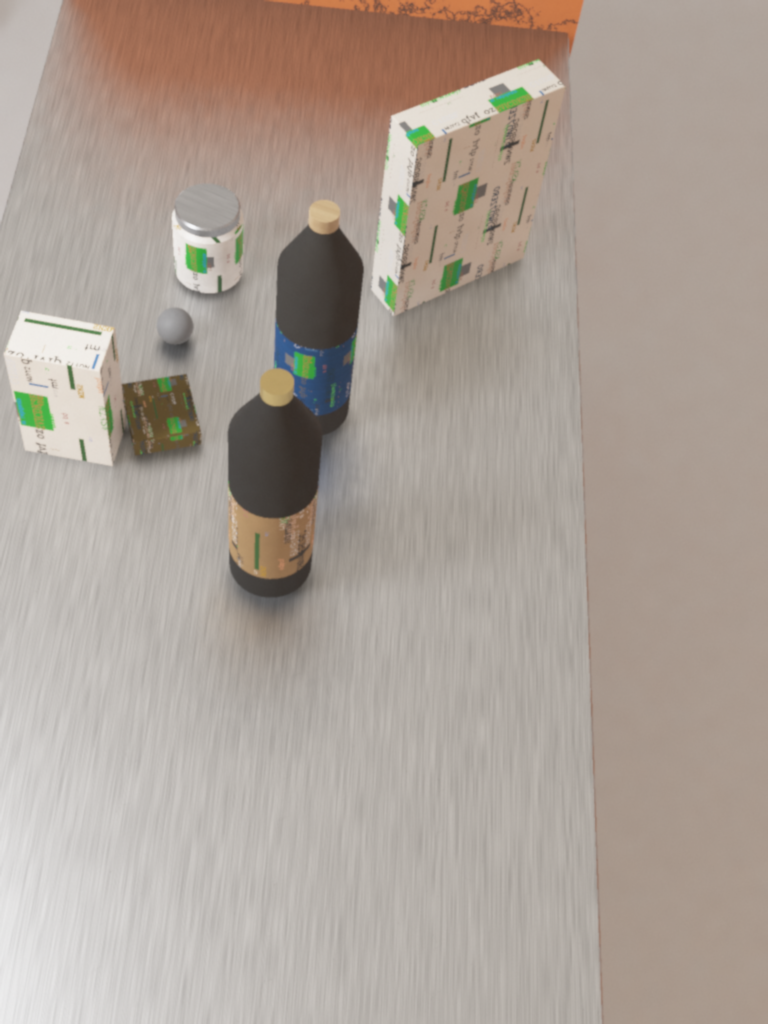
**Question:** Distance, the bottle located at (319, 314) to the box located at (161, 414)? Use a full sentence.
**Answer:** The segment joining the bottle located at (319, 314) and the box located at (161, 414) has a length of 0.25 m.

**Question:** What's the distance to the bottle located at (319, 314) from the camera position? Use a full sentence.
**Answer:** The camera is separated from the bottle located at (319, 314) by 1.40 m.

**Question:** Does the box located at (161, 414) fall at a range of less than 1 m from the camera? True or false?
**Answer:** False.

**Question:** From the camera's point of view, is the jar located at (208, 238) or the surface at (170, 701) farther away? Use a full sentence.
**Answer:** Of the surface at (170, 701) and the jar located at (208, 238), the camera is farther from the jar located at (208, 238).

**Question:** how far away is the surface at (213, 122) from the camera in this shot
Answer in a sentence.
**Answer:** The distance between the camera and the surface at (213, 122) comes out to 1.84 m.

